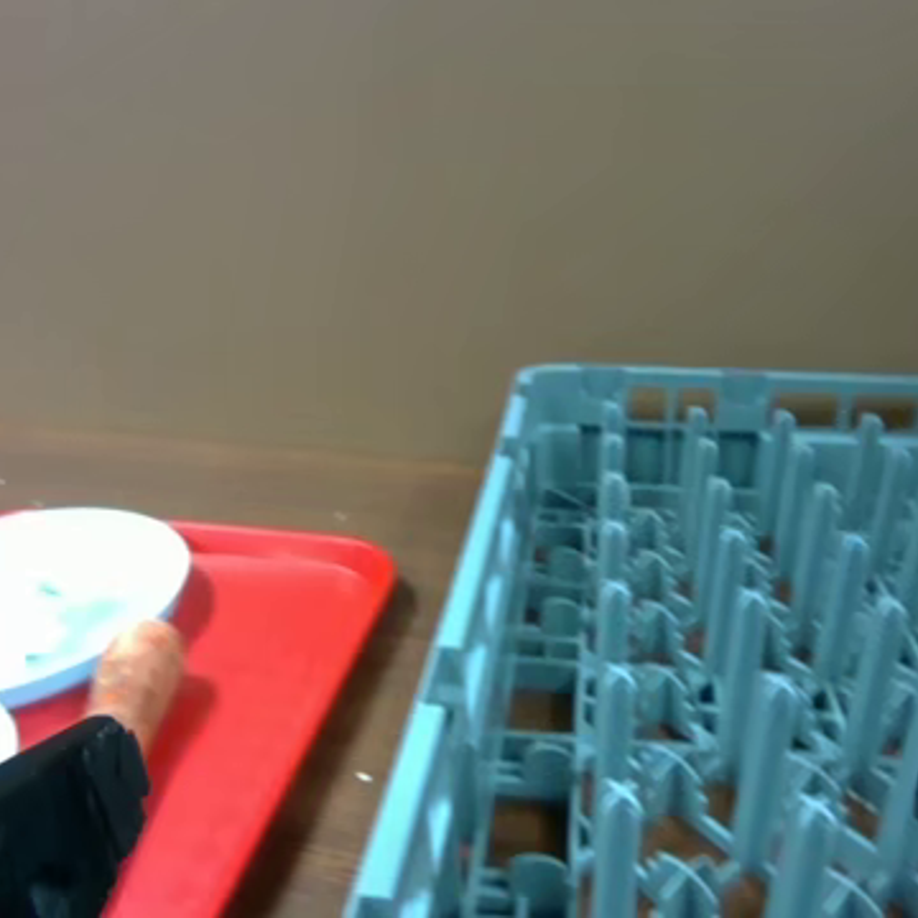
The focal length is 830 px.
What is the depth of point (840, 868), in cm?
31.2
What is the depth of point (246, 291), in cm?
63.2
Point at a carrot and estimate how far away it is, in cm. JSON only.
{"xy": [136, 677], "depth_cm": 36.0}
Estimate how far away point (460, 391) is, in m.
0.633
